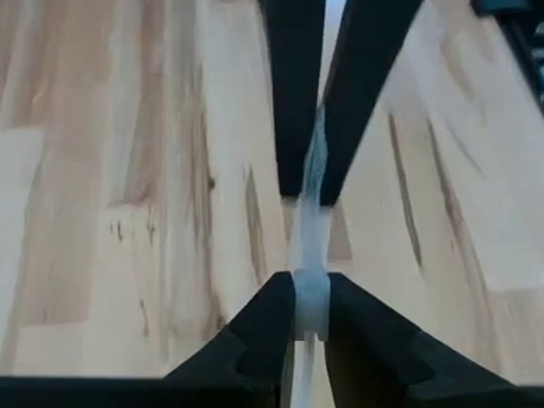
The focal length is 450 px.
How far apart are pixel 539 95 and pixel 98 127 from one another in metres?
0.37

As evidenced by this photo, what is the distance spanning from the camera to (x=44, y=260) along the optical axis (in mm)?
303

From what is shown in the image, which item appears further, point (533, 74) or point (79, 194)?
point (533, 74)

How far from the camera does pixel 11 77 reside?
1.265 ft

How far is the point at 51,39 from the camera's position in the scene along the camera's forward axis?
40.9 centimetres

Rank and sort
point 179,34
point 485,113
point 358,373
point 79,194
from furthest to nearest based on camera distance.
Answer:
1. point 179,34
2. point 485,113
3. point 79,194
4. point 358,373

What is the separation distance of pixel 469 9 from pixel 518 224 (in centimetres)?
23.9

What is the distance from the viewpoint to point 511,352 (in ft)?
0.93

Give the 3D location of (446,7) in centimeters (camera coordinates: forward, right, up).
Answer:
(44.9, 17.2, 19.3)

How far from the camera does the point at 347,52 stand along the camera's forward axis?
0.291 ft

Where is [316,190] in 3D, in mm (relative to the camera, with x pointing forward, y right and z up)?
(95, 9, 3)

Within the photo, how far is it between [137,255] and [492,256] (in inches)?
9.71

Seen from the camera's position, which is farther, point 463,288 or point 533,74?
point 533,74

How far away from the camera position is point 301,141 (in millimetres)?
93

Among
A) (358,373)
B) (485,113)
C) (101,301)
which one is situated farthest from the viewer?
(485,113)

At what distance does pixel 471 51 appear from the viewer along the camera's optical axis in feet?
1.38

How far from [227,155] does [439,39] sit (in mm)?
235

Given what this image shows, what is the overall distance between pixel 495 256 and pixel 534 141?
116 millimetres

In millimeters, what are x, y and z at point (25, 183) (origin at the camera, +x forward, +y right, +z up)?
(333, -183, 15)

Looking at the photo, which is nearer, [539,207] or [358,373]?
[358,373]

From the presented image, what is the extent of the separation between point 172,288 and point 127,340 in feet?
0.14

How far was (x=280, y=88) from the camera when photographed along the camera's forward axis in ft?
0.30

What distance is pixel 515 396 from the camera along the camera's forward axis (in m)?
0.04
